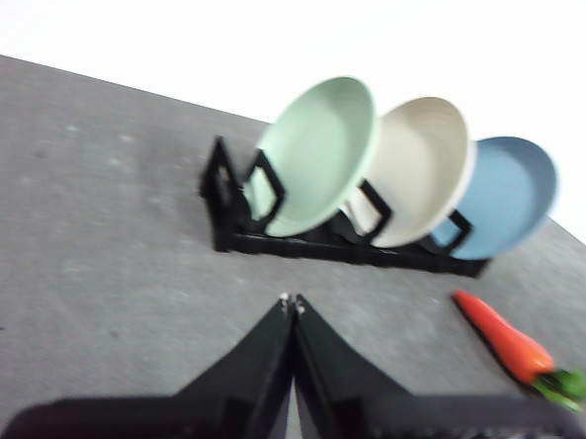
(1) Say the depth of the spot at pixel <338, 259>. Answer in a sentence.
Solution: Relative to the camera, the spot at pixel <338, 259> sits at a depth of 21.8 inches.
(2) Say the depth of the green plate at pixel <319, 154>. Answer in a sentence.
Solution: Relative to the camera, the green plate at pixel <319, 154> sits at a depth of 21.2 inches.
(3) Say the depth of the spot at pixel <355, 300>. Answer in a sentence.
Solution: Relative to the camera, the spot at pixel <355, 300> sits at a depth of 19.6 inches.
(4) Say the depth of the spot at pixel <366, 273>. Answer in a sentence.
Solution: Relative to the camera, the spot at pixel <366, 273> sits at a depth of 21.8 inches.
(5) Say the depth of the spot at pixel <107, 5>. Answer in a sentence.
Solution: Relative to the camera, the spot at pixel <107, 5> sits at a depth of 26.9 inches.
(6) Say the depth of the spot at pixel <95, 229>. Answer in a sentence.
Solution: Relative to the camera, the spot at pixel <95, 229> sits at a depth of 16.9 inches.
